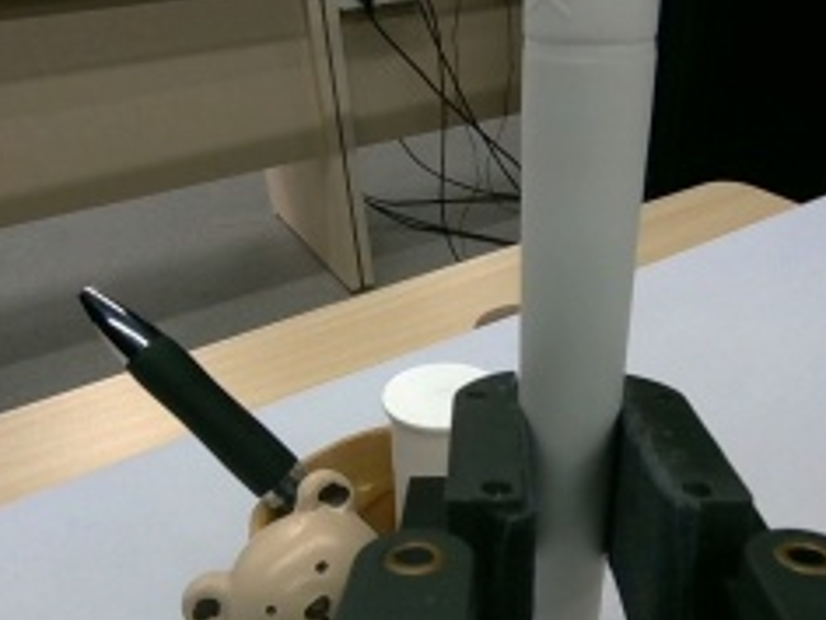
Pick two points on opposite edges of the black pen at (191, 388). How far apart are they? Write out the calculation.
Actual span ~ 1.1 cm
Opposite edges: (168, 413), (207, 372)
Span in pixels = sqrt((207 - 168)**2 + (413 - 372)**2) = 57 px
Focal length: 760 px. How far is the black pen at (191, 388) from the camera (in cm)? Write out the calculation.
Distance from the camera = focal length * actual span / span in pixels = 760 * 1.1 / 57 = 14.7 cm
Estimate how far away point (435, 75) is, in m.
1.64
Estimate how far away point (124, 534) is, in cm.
26.9
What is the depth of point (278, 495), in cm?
16.2
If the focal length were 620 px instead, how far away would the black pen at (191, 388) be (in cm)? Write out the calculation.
Distance from the camera = focal length * actual span / span in pixels = 620 * 1.1 / 57 = 12.0 cm
